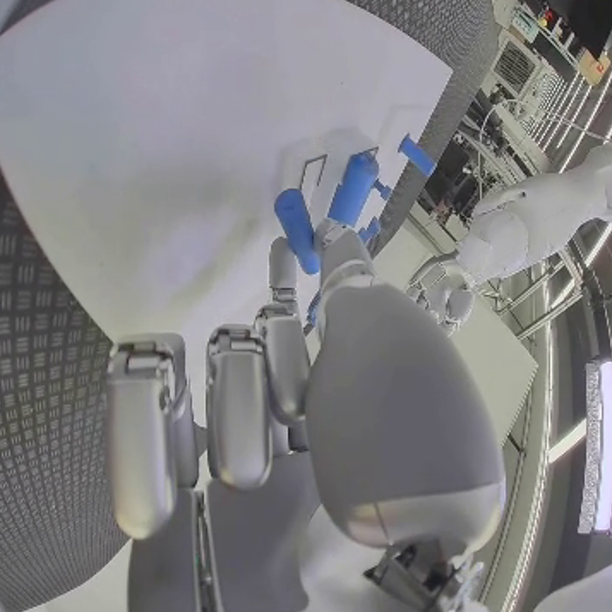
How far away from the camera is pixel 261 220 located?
0.135 metres

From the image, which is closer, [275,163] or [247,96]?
[247,96]

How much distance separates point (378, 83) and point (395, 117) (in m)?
0.061

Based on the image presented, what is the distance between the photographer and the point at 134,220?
0.071 m

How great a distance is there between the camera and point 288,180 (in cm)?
12.9

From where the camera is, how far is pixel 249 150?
3.72 inches

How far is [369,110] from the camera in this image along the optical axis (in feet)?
0.467

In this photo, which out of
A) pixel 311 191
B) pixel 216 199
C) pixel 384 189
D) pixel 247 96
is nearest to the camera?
pixel 247 96

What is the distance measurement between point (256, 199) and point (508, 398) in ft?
4.450

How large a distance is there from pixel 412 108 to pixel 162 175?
23.7 cm

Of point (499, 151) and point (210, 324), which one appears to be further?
point (499, 151)

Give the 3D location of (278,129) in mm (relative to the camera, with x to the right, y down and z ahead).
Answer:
(-14, -68, 99)

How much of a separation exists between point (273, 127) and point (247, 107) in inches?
0.74

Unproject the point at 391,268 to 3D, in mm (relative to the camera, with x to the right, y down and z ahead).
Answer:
(428, -153, 1099)

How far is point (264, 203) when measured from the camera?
127 mm

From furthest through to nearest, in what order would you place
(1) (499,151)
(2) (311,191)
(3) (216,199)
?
1. (1) (499,151)
2. (2) (311,191)
3. (3) (216,199)

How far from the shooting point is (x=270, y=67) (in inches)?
2.89

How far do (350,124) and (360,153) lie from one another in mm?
20

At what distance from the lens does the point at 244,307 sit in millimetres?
187

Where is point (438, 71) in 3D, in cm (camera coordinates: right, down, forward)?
(14.1, -21.1, 17.8)

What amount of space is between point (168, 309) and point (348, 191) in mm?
125

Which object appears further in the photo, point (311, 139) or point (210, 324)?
point (210, 324)

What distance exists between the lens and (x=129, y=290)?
0.085 metres
